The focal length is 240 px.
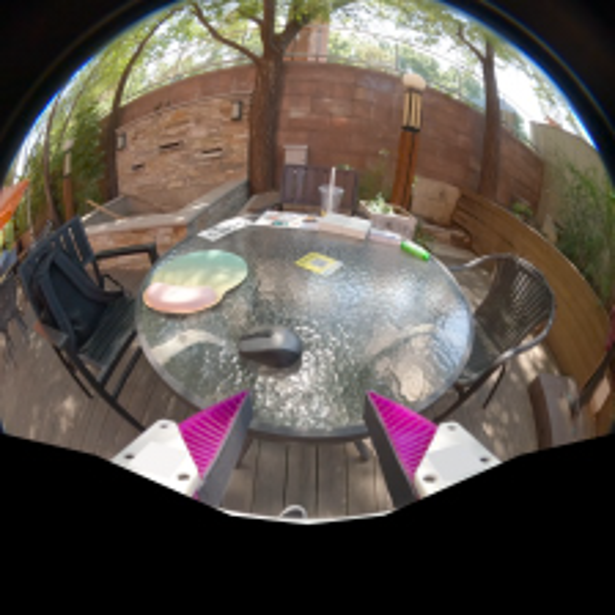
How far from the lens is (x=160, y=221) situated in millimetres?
1618

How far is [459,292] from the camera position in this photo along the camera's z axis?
1.685 ft

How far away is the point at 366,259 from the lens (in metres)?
0.59

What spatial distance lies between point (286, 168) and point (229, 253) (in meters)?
1.03

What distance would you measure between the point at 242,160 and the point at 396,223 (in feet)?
7.88

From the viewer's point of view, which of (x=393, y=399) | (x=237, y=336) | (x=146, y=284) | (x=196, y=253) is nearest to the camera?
(x=393, y=399)

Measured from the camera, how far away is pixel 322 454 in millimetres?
854

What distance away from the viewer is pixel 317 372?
0.32 m

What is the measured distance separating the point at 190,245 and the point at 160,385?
84.4 cm

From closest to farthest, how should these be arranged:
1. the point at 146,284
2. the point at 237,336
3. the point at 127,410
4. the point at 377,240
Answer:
the point at 237,336
the point at 146,284
the point at 377,240
the point at 127,410

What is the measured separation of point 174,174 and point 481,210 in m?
4.63

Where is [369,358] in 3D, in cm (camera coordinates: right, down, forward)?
(9.1, 7.6, 34.2)

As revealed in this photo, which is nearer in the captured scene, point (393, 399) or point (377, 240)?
point (393, 399)

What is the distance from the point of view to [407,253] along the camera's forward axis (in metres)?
0.65

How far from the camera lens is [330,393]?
0.957ft

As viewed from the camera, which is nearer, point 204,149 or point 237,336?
point 237,336

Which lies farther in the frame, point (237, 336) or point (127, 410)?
point (127, 410)

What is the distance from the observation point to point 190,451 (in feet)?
0.25

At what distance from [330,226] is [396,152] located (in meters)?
3.27

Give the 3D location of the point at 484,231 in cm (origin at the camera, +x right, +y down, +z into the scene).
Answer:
(243.8, -103.1, 251.6)

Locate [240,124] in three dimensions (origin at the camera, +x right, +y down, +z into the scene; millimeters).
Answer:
(-938, -2519, 2506)

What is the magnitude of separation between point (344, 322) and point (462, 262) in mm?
2866

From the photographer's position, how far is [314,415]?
266 millimetres
